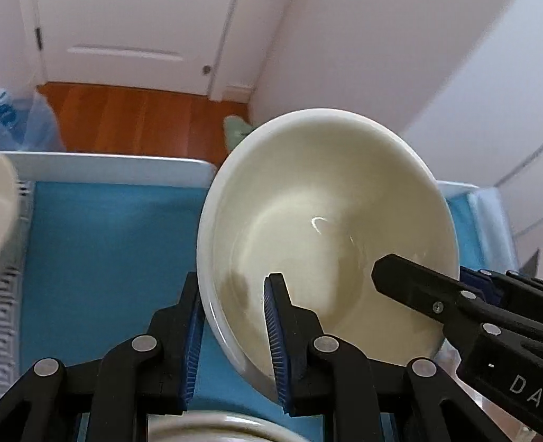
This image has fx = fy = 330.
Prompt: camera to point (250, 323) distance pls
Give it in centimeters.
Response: 14.3

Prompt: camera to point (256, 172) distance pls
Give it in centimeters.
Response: 13.8

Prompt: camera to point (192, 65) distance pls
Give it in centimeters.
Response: 125.7

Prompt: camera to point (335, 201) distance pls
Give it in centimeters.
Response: 16.9

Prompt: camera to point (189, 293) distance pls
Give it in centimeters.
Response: 10.3

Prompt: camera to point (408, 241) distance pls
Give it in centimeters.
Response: 15.7

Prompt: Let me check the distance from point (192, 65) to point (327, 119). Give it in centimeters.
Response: 133.2

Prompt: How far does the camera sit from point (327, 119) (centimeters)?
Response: 13.6

